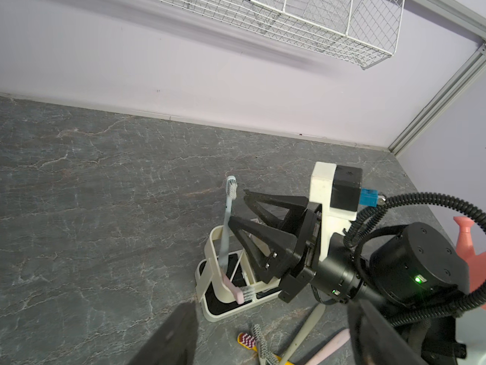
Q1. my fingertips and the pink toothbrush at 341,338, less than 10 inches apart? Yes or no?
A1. no

